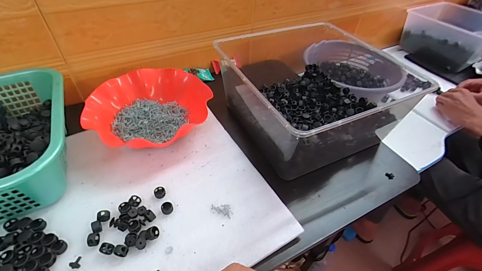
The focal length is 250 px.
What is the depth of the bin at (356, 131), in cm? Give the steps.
Edge pixels: (262, 150), (434, 80)
Physical span ≈ 38.3 cm
Span in the image = sqrt((434 - 262)^2 + (150 - 80)^2) = 186 px
Depth = focal length * physical span / span in the image = 250 * 38.3 / 186 = 51.5 cm
